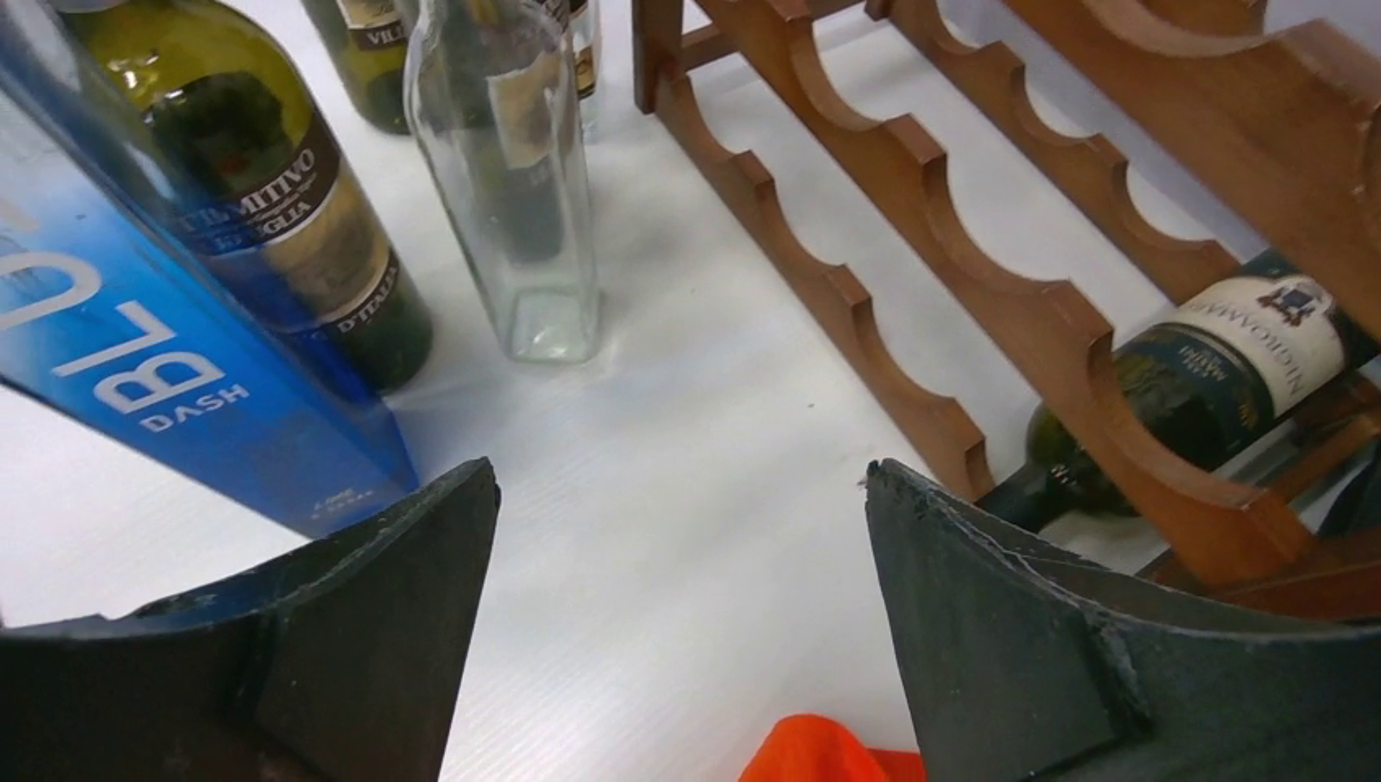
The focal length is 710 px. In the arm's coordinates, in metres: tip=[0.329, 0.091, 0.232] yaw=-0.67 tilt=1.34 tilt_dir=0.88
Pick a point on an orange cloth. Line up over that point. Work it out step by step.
Orange cloth: pixel (813, 750)
Going straight down, the gripper lands at: (651, 620)
Offset right in the picture ≈ 0.067 m
Offset up in the picture ≈ -0.058 m
Picture right, in the arm's axes = (cos(yaw), sin(yaw)) = (cos(-0.67), sin(-0.67)) = (0.784, -0.621)
Picture up, in the arm's axes = (-sin(yaw), cos(yaw)) = (0.621, 0.784)
Move = offset right * picture right + offset up * picture up = 0.067 * (0.784, -0.621) + (-0.058) * (0.621, 0.784) = (0.017, -0.087) m
Target = tip + move = (0.329, 0.091) + (0.017, -0.087) = (0.346, 0.004) m
Length of the move = sqrt(0.017^2 + (-0.087)^2) = 0.089 m
Already lined up (within 0.02 m)? 0.089 >= 0.02, so no
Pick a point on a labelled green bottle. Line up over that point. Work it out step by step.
Labelled green bottle: pixel (347, 39)
Going straight down, the gripper lands at: (651, 620)
Offset right in the picture ≈ -0.182 m
Offset up in the picture ≈ 0.305 m
Picture right, in the arm's axes = (cos(yaw), sin(yaw)) = (cos(-0.67), sin(-0.67)) = (0.784, -0.621)
Picture up, in the arm's axes = (-sin(yaw), cos(yaw)) = (0.621, 0.784)
Move = offset right * picture right + offset up * picture up = -0.182 * (0.784, -0.621) + 0.305 * (0.621, 0.784) = (0.047, 0.352) m
Target = tip + move = (0.329, 0.091) + (0.047, 0.352) = (0.376, 0.443) m
Length of the move = sqrt(0.047^2 + 0.352^2) = 0.355 m
Already lined up (within 0.02 m)? 0.355 >= 0.02, so no
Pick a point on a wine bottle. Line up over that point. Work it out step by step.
Wine bottle: pixel (1258, 341)
Going straight down, the gripper lands at: (651, 620)
Offset right in the picture ≈ 0.285 m
Offset up in the picture ≈ 0.116 m
Picture right, in the arm's axes = (cos(yaw), sin(yaw)) = (cos(-0.67), sin(-0.67)) = (0.784, -0.621)
Picture up, in the arm's axes = (-sin(yaw), cos(yaw)) = (0.621, 0.784)
Move = offset right * picture right + offset up * picture up = 0.285 * (0.784, -0.621) + 0.116 * (0.621, 0.784) = (0.295, -0.086) m
Target = tip + move = (0.329, 0.091) + (0.295, -0.086) = (0.624, 0.005) m
Length of the move = sqrt(0.295^2 + (-0.086)^2) = 0.307 m
Already lined up (within 0.02 m)? 0.307 >= 0.02, so no
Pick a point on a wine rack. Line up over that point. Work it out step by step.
Wine rack: pixel (1245, 98)
Going straight down, the gripper lands at: (651, 620)
Offset right in the picture ≈ 0.136 m
Offset up in the picture ≈ 0.087 m
Picture right, in the arm's axes = (cos(yaw), sin(yaw)) = (cos(-0.67), sin(-0.67)) = (0.784, -0.621)
Picture up, in the arm's axes = (-sin(yaw), cos(yaw)) = (0.621, 0.784)
Move = offset right * picture right + offset up * picture up = 0.136 * (0.784, -0.621) + 0.087 * (0.621, 0.784) = (0.161, -0.016) m
Target = tip + move = (0.329, 0.091) + (0.161, -0.016) = (0.490, 0.075) m
Length of the move = sqrt(0.161^2 + (-0.016)^2) = 0.162 m
Already lined up (within 0.02 m)? 0.162 >= 0.02, so no
